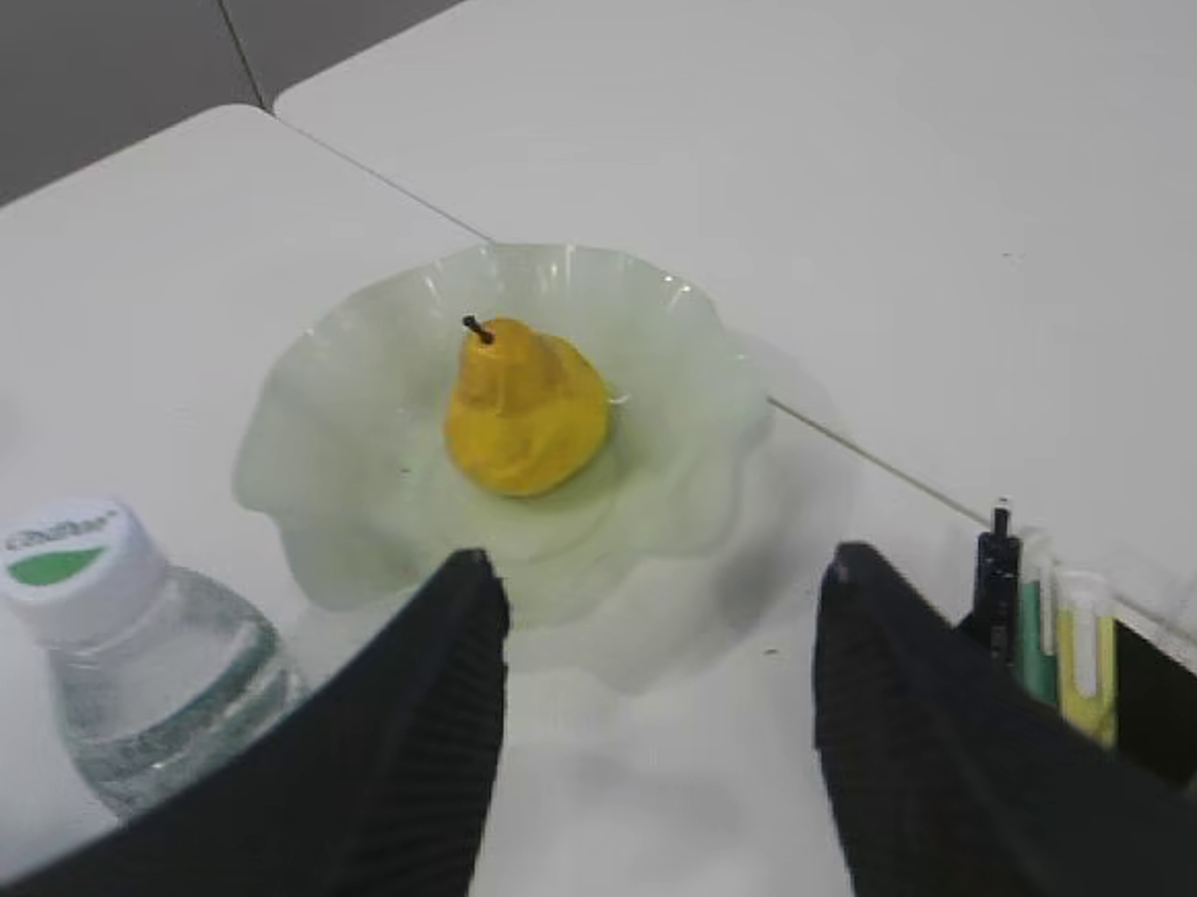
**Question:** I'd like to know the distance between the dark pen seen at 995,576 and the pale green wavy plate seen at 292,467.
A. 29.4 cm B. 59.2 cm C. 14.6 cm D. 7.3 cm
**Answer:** A. 29.4 cm

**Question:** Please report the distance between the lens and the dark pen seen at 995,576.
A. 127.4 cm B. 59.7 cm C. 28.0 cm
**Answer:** C. 28.0 cm

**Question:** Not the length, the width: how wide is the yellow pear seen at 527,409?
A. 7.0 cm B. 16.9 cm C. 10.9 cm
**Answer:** A. 7.0 cm

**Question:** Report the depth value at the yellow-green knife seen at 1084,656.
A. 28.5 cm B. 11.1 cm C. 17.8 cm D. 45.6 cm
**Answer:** A. 28.5 cm

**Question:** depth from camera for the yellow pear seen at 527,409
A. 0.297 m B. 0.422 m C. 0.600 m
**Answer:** B. 0.422 m

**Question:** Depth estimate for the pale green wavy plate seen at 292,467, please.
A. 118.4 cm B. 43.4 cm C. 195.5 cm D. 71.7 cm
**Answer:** B. 43.4 cm

